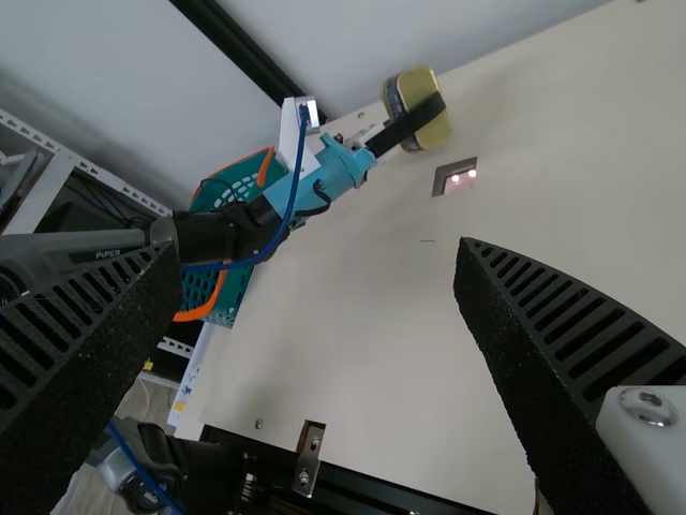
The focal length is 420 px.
How far back from the lens is the white slotted rack near (44, 193) in inches? Just the number.
43
Check which of the spot at pixel (264, 344) and the spot at pixel (323, 100) is farther from the camera.
spot at pixel (323, 100)
How much distance separates the camera from the spot at pixel (137, 403) in inches? Just the number.
85
depth of the spot at pixel (253, 379)
In inches, please. Just the number.
25
What depth would a depth sensor at the camera report for the spot at pixel (509, 168) in inches? Just the number.
20
Depth estimate for the spot at pixel (190, 406), please. In inches, please. Just the number.
34
How much distance separates the camera from the spot at pixel (638, 47) in inches? Just the number.
18
